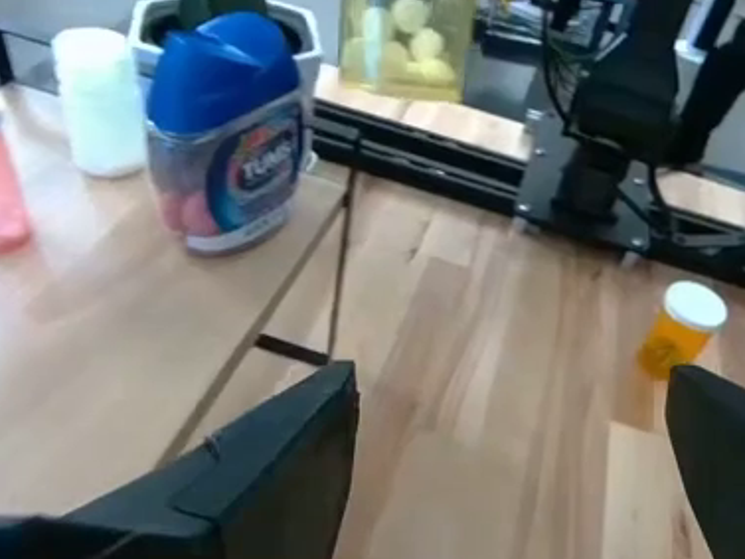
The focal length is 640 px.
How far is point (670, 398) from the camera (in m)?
0.11
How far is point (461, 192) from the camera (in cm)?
60.9
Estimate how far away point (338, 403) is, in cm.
9.0
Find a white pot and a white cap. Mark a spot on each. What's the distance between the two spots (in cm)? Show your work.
White pot: pixel (155, 8), depth ≈ 46.9 cm
White cap: pixel (694, 307), depth ≈ 46.4 cm
Gap across the image ≈ 45.3 cm
Depth gap = 46.9 - 46.4 = 0.5 cm
Straight-line distance = √(gap across the image² + depth gap²) = √(45.3² + 0.5²) = 45.3 cm
